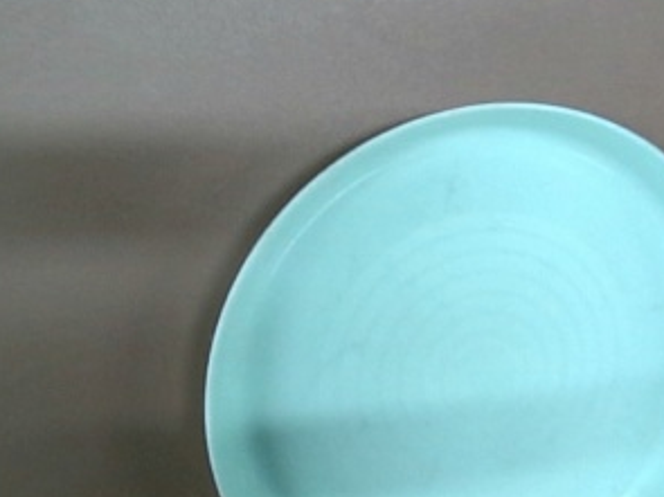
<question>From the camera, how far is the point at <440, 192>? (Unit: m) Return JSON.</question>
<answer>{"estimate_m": 0.269}</answer>
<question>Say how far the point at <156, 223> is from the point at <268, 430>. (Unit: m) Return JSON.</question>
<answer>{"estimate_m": 0.072}</answer>
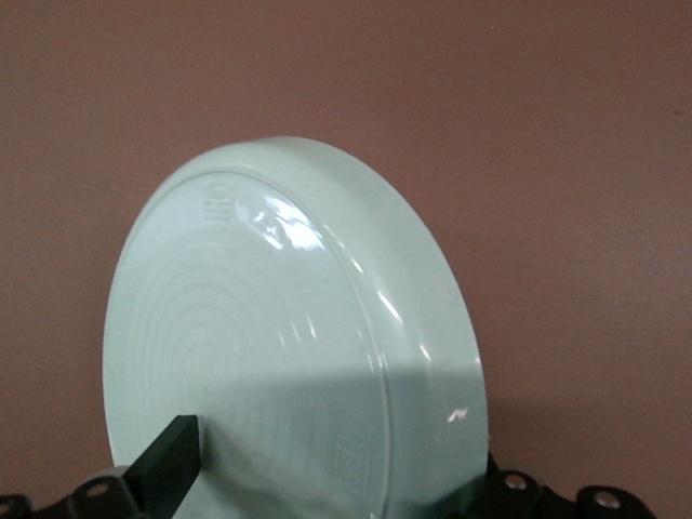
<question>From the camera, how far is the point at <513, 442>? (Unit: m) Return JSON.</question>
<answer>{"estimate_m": 0.217}</answer>
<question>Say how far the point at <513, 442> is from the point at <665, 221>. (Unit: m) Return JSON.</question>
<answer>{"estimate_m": 0.155}</answer>
